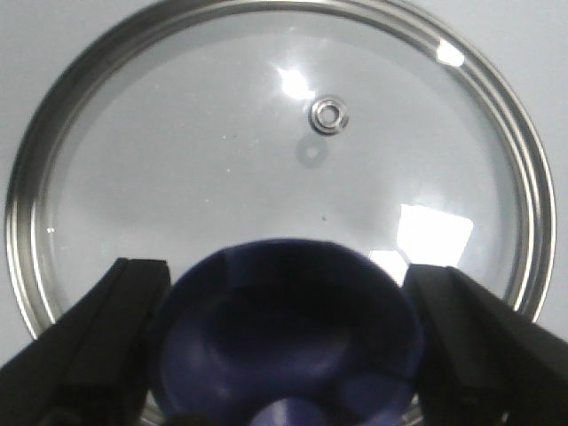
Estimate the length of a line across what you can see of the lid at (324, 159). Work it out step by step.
Actual size ≈ 16.6 cm
Opposite edges: (14, 170), (543, 152)
Size in the image = √((543 − 14)² + (170 − 152)²) = 529 px
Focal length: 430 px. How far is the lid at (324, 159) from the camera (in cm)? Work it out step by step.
Distance = focal length × actual size / size in the image = 430 × 16.6 / 529 = 13.5 cm
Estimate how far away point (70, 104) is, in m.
0.14
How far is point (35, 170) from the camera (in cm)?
14.1
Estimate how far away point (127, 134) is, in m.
0.14
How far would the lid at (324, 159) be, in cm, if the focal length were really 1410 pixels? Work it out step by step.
Distance = focal length × actual size / size in the image = 1410 × 16.6 / 529 = 44.2 cm
